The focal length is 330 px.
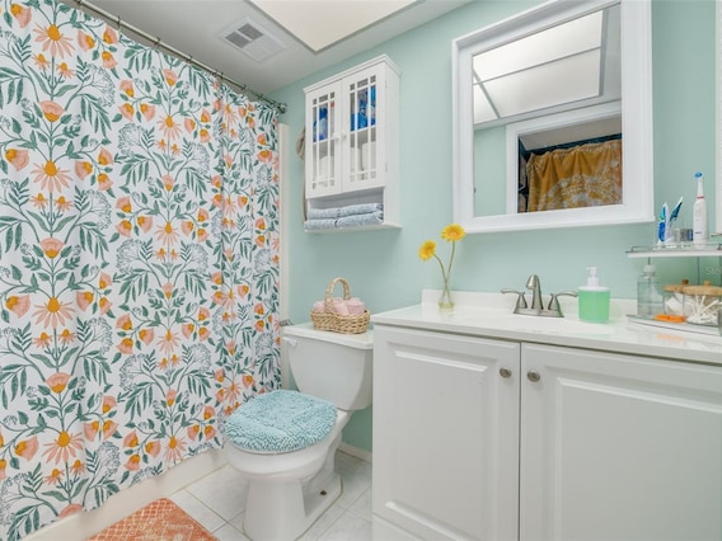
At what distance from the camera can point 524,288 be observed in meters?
1.35

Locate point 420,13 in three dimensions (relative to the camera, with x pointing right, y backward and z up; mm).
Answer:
(266, -1532, 1184)

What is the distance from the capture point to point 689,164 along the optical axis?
1112 millimetres

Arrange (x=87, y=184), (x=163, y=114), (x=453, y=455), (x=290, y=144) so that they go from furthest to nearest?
1. (x=290, y=144)
2. (x=163, y=114)
3. (x=87, y=184)
4. (x=453, y=455)

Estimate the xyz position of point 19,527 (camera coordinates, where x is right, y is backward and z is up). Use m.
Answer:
(-1.16, -1.06, -0.87)

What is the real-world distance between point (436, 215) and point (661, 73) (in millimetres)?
861

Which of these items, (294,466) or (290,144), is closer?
(294,466)

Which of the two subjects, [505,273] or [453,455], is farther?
[505,273]

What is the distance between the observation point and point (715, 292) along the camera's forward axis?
92 centimetres

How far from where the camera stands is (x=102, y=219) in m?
1.25

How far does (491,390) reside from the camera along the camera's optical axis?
967 millimetres

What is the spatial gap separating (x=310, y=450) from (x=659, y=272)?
135 centimetres

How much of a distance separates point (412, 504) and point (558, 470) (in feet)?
1.58

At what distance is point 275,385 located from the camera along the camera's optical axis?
2003mm

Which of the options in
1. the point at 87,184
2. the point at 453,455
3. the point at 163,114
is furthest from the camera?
the point at 163,114

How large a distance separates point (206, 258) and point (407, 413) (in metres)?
1.20

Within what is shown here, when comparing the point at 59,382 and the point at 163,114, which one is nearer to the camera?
the point at 59,382

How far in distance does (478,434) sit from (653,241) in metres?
0.88

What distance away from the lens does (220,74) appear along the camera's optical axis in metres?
1.75

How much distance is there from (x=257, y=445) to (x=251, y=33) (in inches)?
73.8

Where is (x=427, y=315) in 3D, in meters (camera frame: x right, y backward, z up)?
(0.24, -1.20, -0.16)

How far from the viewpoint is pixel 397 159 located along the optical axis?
1.64m

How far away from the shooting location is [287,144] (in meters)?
2.08
